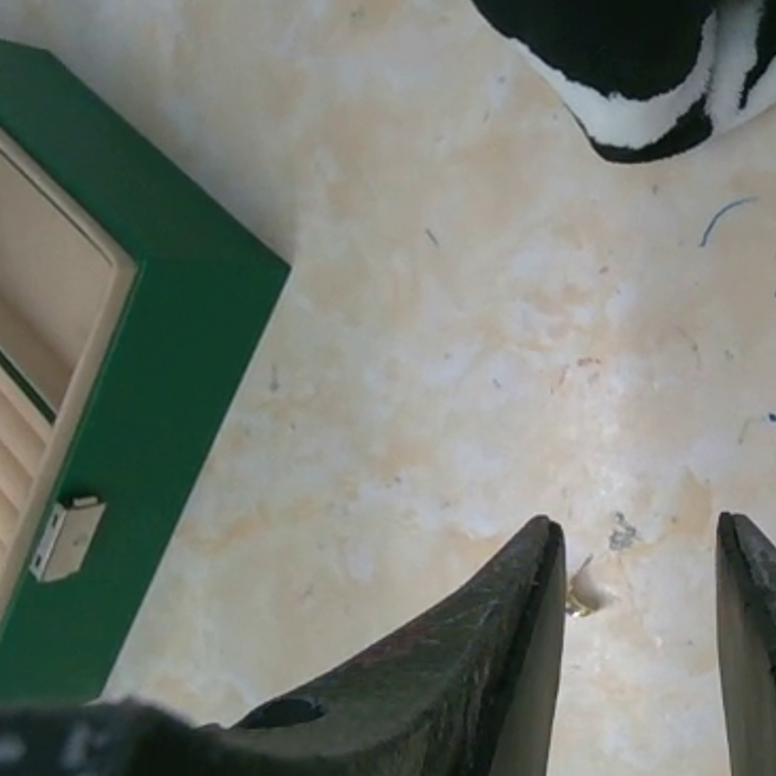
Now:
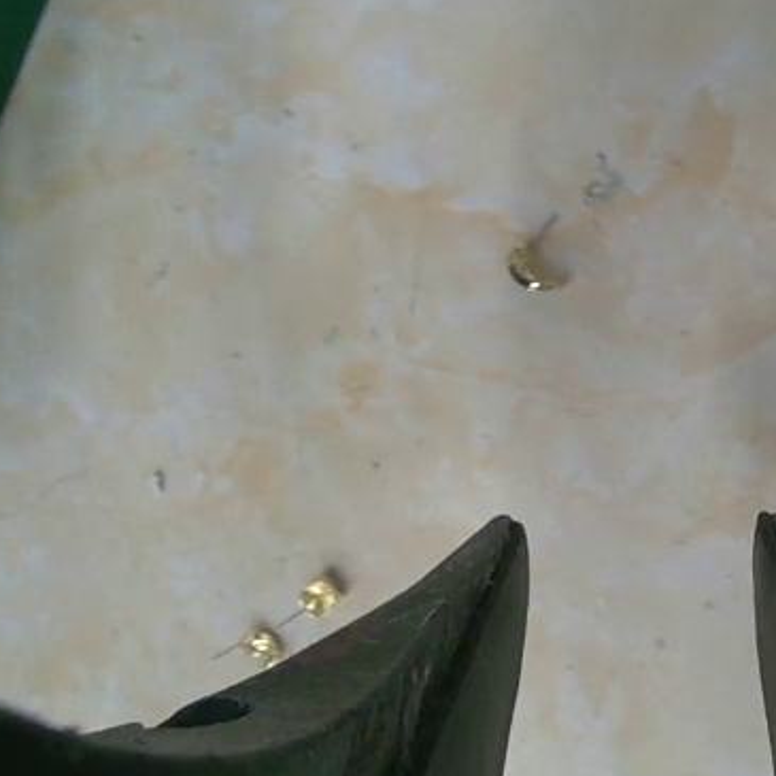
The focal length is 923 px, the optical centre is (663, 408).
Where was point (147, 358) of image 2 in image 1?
[297, 656]
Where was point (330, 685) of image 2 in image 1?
on the gripper
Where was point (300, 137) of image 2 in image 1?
[407, 497]
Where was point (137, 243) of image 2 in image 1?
[290, 570]
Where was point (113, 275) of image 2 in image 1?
[273, 593]
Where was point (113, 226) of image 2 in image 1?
[273, 558]
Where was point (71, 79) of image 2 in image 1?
[245, 453]
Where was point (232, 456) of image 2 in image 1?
hidden
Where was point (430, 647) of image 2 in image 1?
on the gripper
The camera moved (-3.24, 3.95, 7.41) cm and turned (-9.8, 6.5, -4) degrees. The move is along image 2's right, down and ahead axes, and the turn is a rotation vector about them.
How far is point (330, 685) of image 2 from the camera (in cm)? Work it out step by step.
Same point in image 1: it moves with the camera, so can't triangulate
Depth ≈ 8.0 cm
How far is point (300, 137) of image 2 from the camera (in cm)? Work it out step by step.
Same point in image 1: (407, 497)
Lens distortion: small
With the camera's turn undone = (407, 497) rotated by (9.8, -6.5, 4) degrees = (290, 316)
Disparity in y = 316 - 137 = 179 px
Pixels from centre = 316 - 408 = -92 px
Depth = (focal length * move down - pixels from centre * move ahead) / disparity = (923 * 3.95 - (-92) * 7.41) / 179 = (3645.85 - (-681.72)) / 179 = 4327.57 / 179 = 24.2 cm
